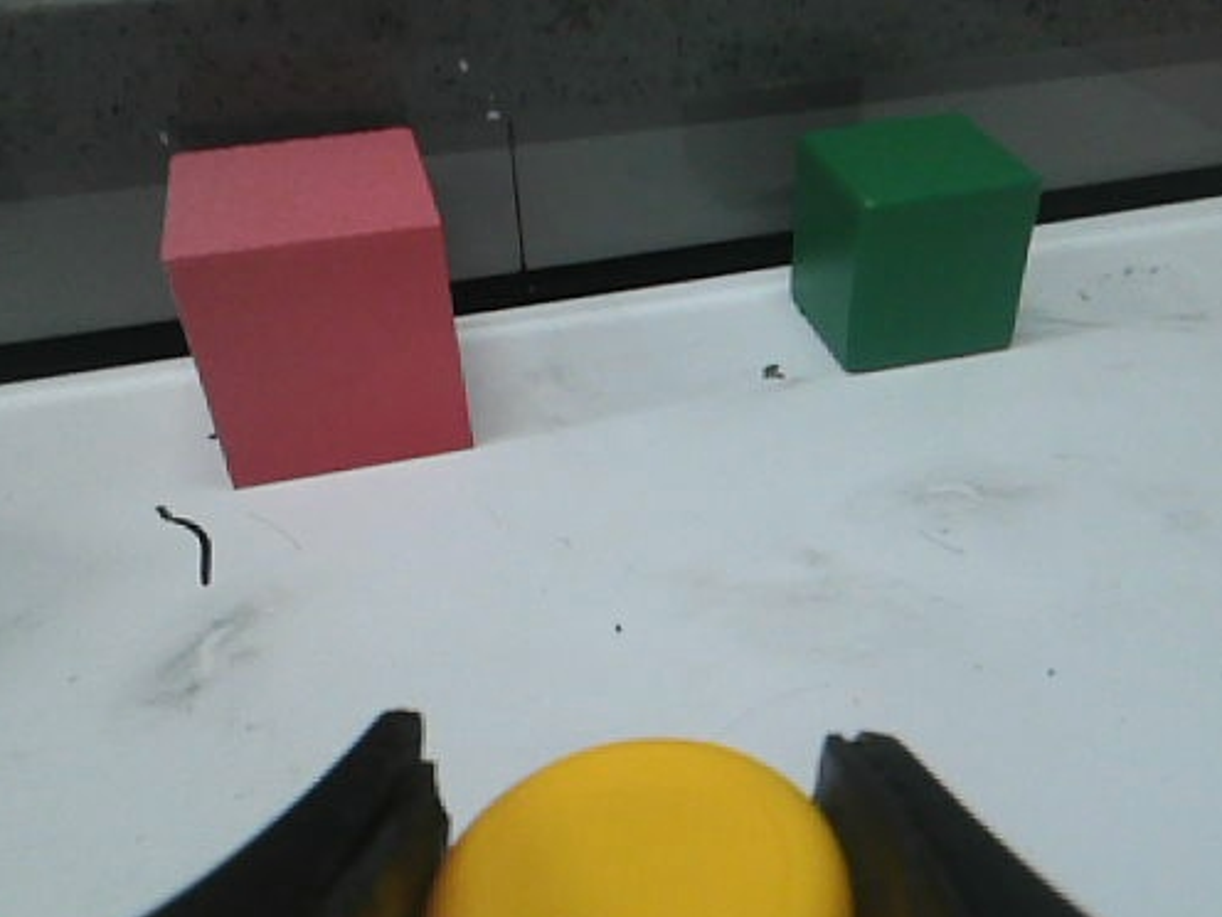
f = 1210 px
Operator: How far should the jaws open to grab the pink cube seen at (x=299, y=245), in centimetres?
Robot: About 5.7 cm.
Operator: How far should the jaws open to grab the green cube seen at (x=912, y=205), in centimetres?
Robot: About 6.3 cm.
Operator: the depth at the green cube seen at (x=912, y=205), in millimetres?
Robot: That's 300 mm.
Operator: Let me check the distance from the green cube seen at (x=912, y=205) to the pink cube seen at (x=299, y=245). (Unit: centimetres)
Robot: Roughly 14.7 cm in a straight line.
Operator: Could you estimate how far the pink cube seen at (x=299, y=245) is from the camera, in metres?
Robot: It's roughly 0.261 m from the lens.
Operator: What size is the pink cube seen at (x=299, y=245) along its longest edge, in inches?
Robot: About 3.2 in, I think.
